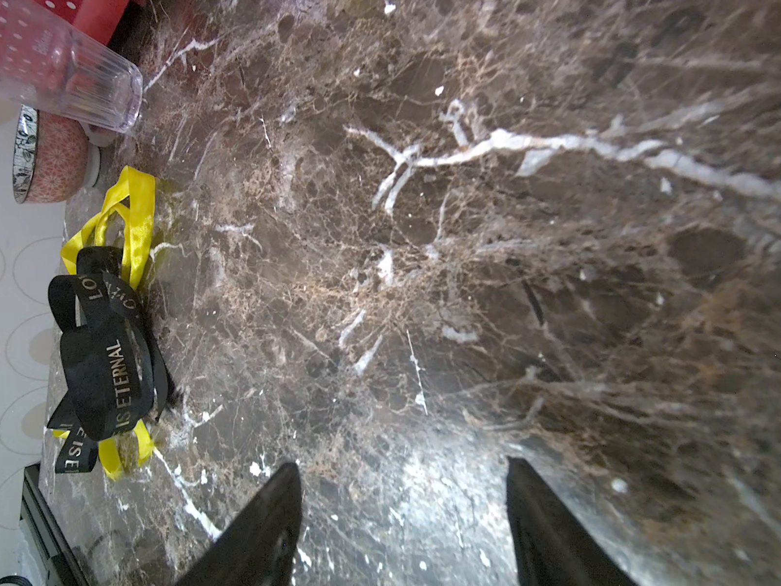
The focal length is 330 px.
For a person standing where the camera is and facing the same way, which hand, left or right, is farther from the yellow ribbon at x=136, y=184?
Right
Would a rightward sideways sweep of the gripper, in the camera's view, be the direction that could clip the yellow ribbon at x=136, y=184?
No
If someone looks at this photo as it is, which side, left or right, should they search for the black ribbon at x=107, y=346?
Left
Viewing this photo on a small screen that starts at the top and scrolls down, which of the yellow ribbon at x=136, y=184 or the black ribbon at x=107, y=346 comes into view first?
The yellow ribbon
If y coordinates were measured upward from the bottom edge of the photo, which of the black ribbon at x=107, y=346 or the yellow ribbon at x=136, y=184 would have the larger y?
The yellow ribbon
